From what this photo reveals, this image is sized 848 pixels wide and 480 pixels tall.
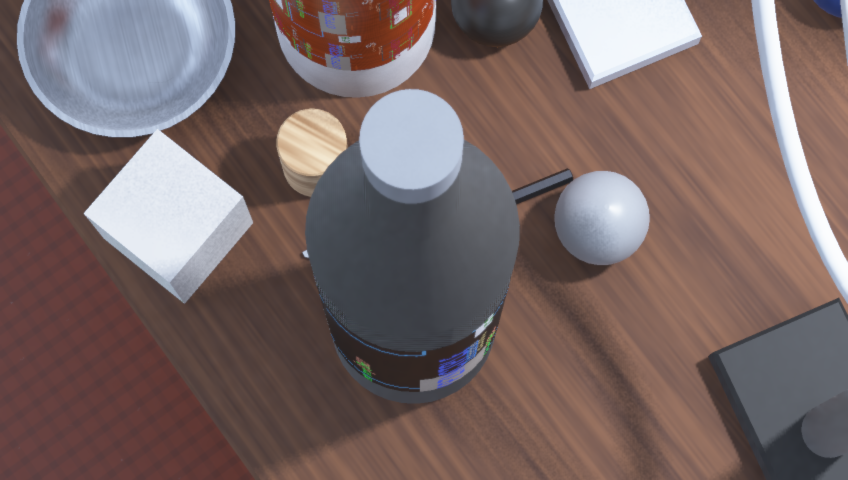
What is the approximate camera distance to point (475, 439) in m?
0.775

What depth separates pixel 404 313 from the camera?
586mm

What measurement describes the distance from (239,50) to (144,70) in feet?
0.150

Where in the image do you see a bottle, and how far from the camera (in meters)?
[412,250], 0.556 meters

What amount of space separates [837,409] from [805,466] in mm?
69

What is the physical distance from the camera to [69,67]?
2.650 ft

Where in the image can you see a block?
[170,216]

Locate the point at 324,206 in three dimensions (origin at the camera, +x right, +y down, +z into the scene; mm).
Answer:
(-34, -12, 589)

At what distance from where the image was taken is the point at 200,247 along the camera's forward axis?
74.5 centimetres

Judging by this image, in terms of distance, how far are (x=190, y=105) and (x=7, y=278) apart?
0.748 m

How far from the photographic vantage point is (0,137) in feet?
4.974

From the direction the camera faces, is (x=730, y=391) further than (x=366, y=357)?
Yes

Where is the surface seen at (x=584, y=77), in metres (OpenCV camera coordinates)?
(0.076, -0.077, 0.810)

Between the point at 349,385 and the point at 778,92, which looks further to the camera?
the point at 349,385

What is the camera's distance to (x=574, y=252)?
769 millimetres

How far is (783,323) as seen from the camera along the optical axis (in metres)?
0.773

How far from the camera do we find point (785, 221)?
79.8 cm

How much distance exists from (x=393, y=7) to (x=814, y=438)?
26.0cm

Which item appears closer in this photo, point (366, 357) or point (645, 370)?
point (366, 357)
